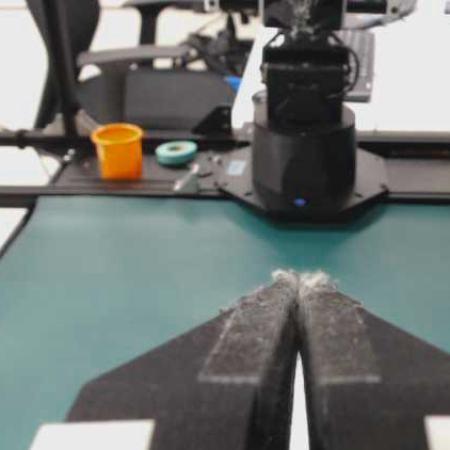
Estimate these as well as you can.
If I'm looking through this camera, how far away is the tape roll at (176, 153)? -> 92.2 cm
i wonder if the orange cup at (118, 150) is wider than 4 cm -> Yes
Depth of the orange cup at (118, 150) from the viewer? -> 87.0 cm
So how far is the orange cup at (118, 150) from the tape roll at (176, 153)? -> 8.2 cm
